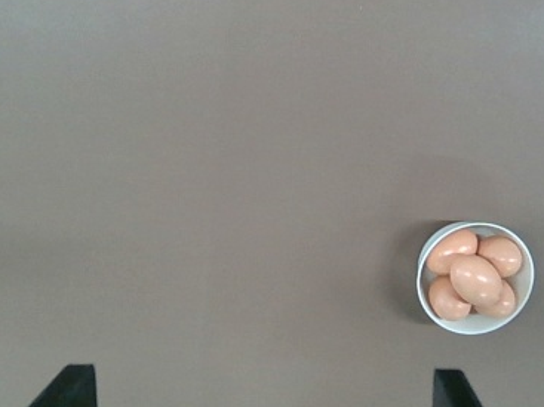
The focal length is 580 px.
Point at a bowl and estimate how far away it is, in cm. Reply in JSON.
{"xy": [476, 324], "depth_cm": 58.5}
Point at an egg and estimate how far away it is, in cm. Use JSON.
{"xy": [463, 240], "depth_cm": 57.8}
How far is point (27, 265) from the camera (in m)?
0.599
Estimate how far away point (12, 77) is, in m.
0.563
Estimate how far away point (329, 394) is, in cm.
64.0
